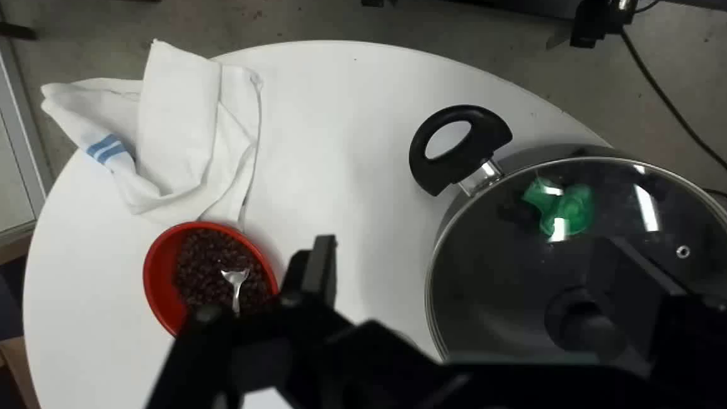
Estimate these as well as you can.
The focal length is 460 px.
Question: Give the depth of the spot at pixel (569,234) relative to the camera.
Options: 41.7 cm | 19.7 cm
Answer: 41.7 cm

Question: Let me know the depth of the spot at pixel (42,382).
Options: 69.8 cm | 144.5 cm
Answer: 69.8 cm

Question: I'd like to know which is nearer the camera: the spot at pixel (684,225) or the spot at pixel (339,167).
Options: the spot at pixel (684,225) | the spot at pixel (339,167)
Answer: the spot at pixel (684,225)

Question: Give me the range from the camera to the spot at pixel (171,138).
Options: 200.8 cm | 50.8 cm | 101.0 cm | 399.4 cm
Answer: 50.8 cm

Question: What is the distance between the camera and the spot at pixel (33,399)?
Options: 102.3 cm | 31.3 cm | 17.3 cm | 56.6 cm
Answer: 102.3 cm

